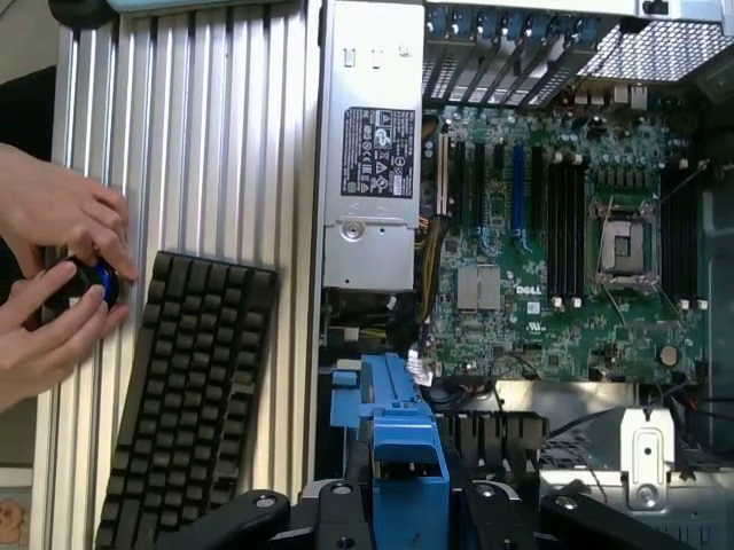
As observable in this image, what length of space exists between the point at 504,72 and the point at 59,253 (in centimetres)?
47.0

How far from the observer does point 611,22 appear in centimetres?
34.5

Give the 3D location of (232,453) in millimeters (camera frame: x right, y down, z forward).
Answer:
(-129, 166, 431)

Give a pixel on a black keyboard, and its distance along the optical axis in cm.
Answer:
(188,389), 44.0 cm

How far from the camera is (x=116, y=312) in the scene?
0.456 metres

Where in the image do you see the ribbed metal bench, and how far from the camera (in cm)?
(207, 138), 48.2 cm

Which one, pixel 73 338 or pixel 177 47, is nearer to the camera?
pixel 73 338

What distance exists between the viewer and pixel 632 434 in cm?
37.9

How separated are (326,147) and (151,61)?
309mm

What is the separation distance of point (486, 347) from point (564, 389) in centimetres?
9.6

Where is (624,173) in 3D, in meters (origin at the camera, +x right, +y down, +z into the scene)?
(0.278, -0.115, 0.481)

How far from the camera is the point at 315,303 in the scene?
12.06 inches

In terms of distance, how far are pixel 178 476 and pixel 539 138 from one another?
1.646 feet

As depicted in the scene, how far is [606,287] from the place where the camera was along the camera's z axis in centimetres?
46.7

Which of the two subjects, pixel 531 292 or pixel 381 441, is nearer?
pixel 381 441

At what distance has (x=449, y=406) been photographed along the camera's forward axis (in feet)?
1.502

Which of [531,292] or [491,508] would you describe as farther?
[531,292]

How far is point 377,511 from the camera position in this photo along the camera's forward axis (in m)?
0.102

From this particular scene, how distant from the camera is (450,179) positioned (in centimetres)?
46.8
